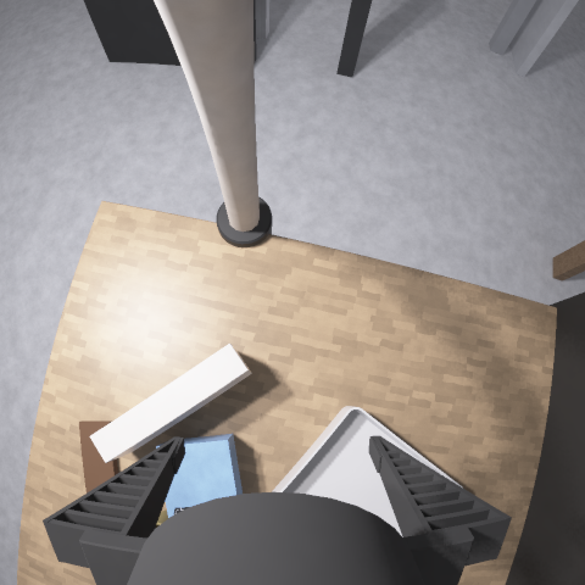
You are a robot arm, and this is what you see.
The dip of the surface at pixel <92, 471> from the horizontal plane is 0°.
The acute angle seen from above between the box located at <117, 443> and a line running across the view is 35°.
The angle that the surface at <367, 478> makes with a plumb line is 90°.
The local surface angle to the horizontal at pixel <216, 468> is 0°.
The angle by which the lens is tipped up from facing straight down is 14°.
